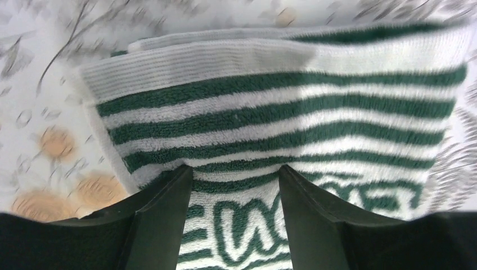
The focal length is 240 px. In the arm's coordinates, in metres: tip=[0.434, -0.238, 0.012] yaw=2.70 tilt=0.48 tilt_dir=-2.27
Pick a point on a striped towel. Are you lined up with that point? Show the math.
Striped towel: pixel (235, 102)
Going straight down, the gripper lands at: (235, 169)
Gap right in the image ≈ 0.001 m
Gap up in the image ≈ 0.043 m
Image right, in the arm's axes = (cos(yaw), sin(yaw)) = (cos(2.70), sin(2.70)) = (-0.904, 0.427)
Image up, in the arm's axes = (-sin(yaw), cos(yaw)) = (-0.427, -0.904)
Move = gap right * image right + gap up * image up = 0.001 * (-0.904, 0.427) + 0.043 * (-0.427, -0.904) = (-0.019, -0.038) m
New position = tip + move = (0.434, -0.238) + (-0.019, -0.038) = (0.415, -0.276) m
Distance to move = sqrt((-0.019)^2 + (-0.038)^2) = 0.042 m
Lined up (within 0.02 m)? 0.042 >= 0.02, so no
